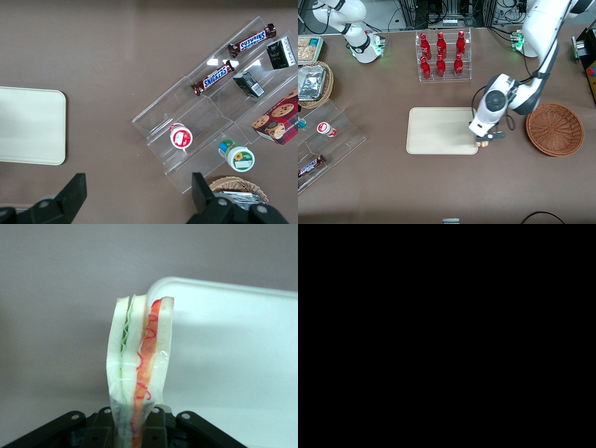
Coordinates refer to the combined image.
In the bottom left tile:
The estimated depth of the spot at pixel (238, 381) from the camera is 27.4 centimetres.
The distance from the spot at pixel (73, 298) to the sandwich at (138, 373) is 17.4 centimetres.
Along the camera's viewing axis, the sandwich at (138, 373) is 13.0 centimetres out.
